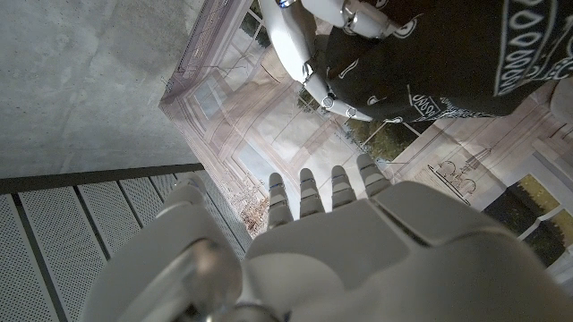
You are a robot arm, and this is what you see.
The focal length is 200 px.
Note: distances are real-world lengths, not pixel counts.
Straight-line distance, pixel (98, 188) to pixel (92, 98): 51 centimetres.
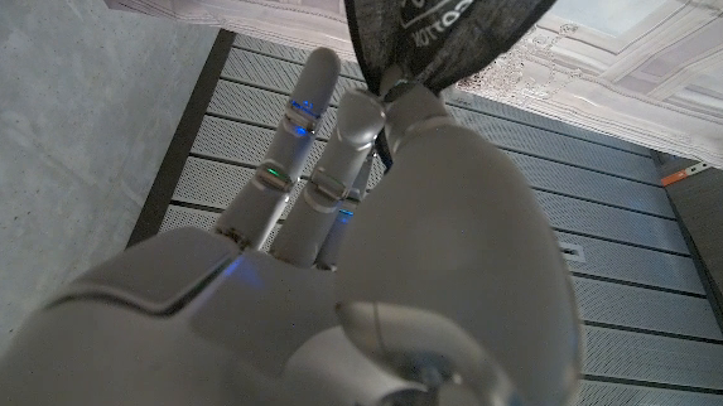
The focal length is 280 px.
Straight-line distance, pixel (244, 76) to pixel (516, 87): 120 centimetres.
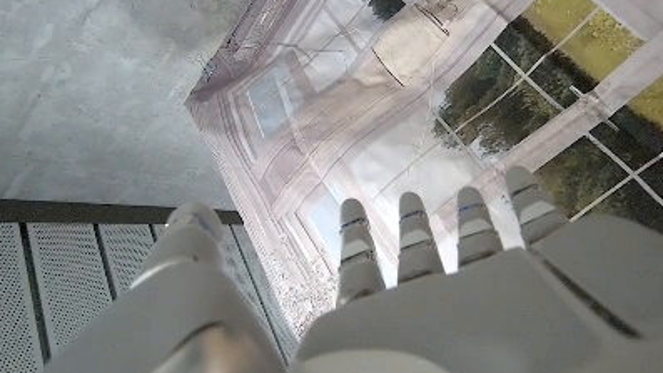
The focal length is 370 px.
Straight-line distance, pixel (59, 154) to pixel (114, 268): 38 centimetres.
